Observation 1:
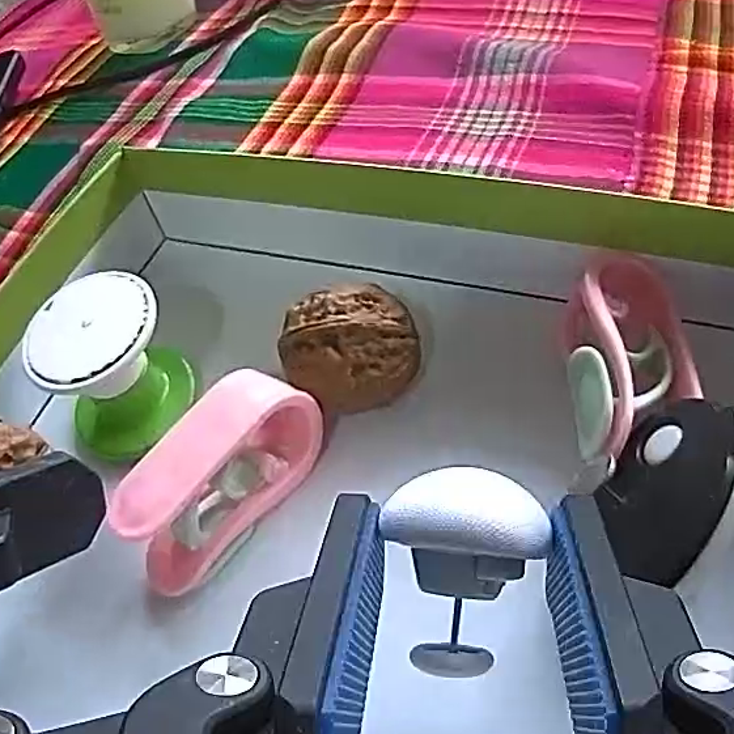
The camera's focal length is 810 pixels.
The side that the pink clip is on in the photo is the left.
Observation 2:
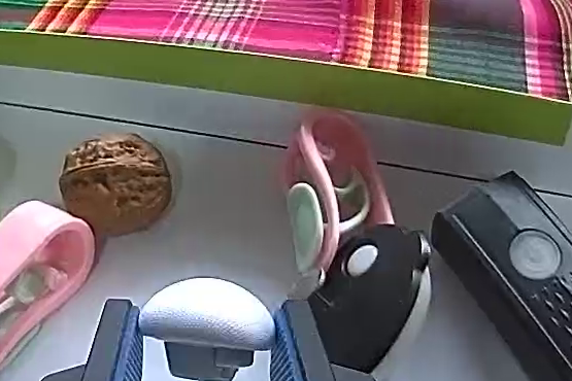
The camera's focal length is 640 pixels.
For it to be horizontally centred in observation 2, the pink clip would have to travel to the right.
